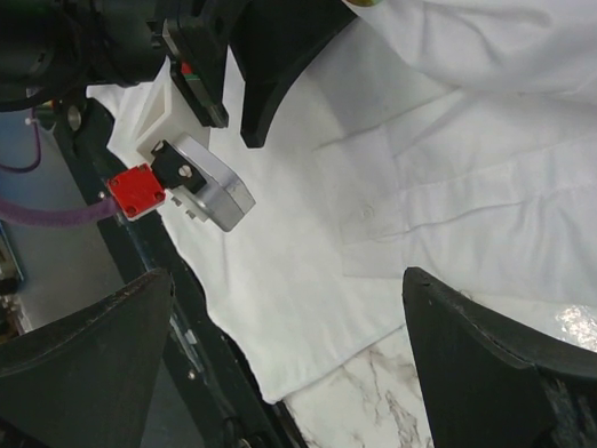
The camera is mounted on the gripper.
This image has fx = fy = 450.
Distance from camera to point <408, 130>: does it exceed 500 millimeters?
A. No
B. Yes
A
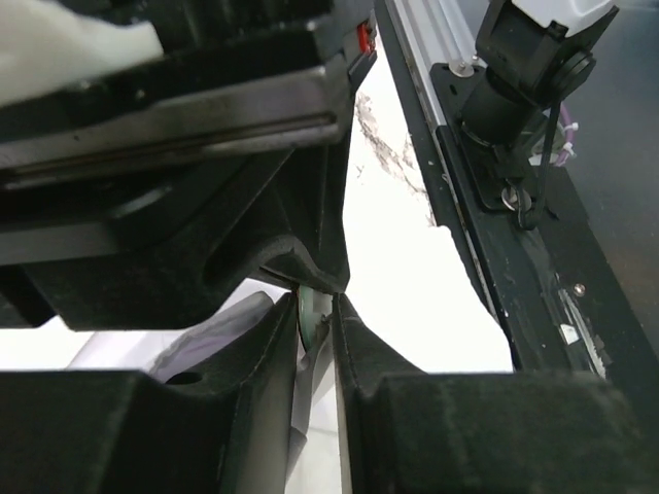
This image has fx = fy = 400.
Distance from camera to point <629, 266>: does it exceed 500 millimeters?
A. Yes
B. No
B
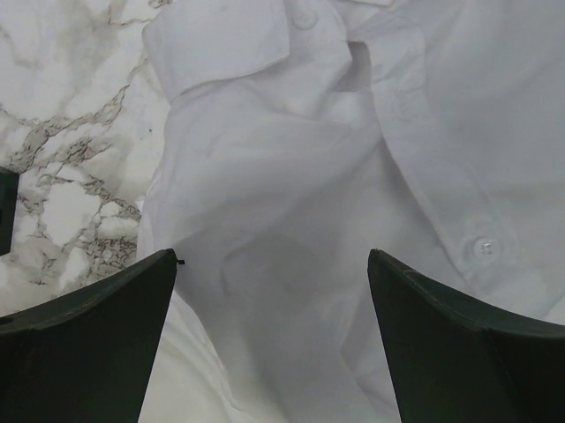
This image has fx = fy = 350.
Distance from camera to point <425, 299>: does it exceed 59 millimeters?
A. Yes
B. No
A
